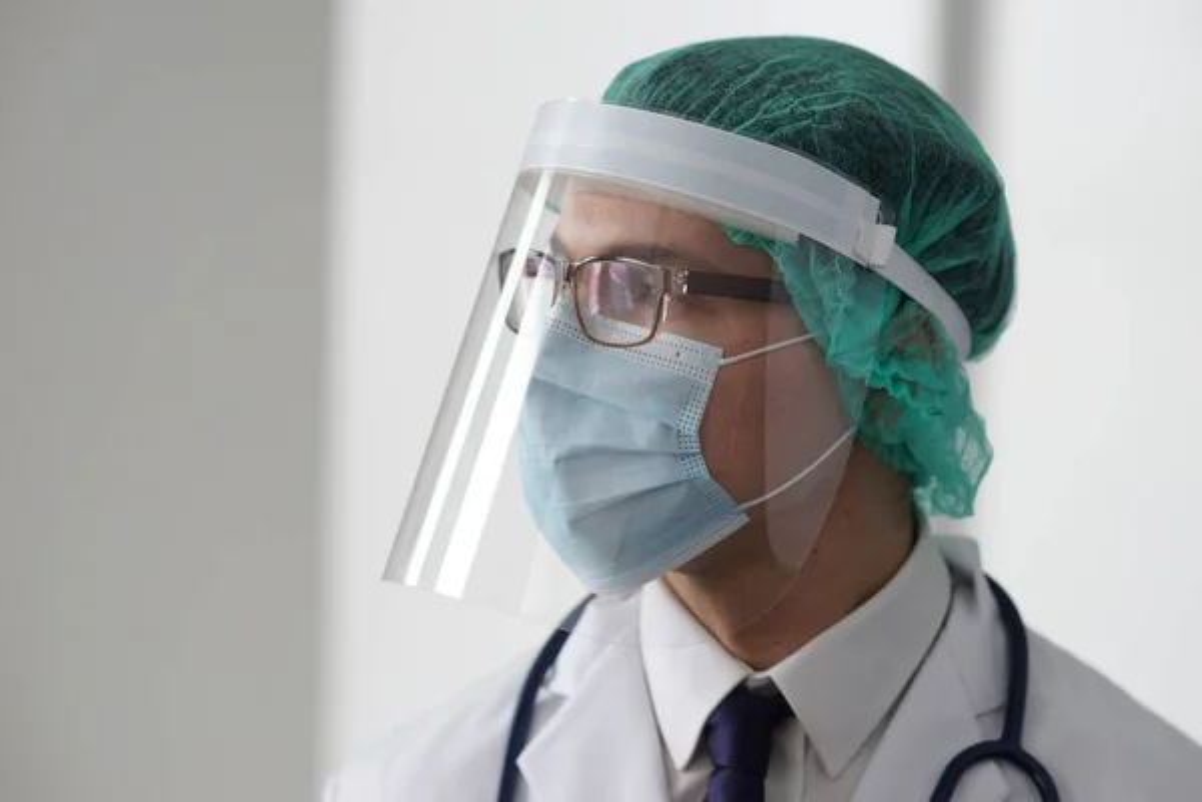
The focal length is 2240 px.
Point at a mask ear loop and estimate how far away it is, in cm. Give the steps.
Pixel: (804, 472)
Endpoints: (742, 510), (854, 434)
Apparent size = √((854 − 742)² + (510 − 434)²) = 135 px
True size ≈ 7.0 cm
Depth = focal length × true size ÷ apparent size = 2240 × 7.0 ÷ 135 = 116.1 cm
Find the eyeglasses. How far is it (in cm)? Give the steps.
Pixel: (626, 293)
Endpoints: (501, 285), (788, 297)
Apparent size = √((788 − 501)² + (297 − 285)²) = 287 px
True size ≈ 14.3 cm
Depth = focal length × true size ÷ apparent size = 2240 × 14.3 ÷ 287 = 111.6 cm
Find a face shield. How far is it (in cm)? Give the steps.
Pixel: (652, 371)
Endpoints: (491, 604), (796, 155)
Apparent size = √((796 − 491)² + (604 − 155)²) = 543 px
True size ≈ 27.1 cm
Depth = focal length × true size ÷ apparent size = 2240 × 27.1 ÷ 543 = 111.8 cm
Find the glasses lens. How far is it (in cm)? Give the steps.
Pixel: (618, 301)
Endpoints: (575, 275), (654, 321)
Apparent size = √((654 − 575)² + (321 − 275)²) = 91 px
True size ≈ 4.5 cm
Depth = focal length × true size ÷ apparent size = 2240 × 4.5 ÷ 91 = 110.8 cm
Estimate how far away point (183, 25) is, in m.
1.520
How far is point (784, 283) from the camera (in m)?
1.130
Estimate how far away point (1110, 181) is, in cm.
149.9
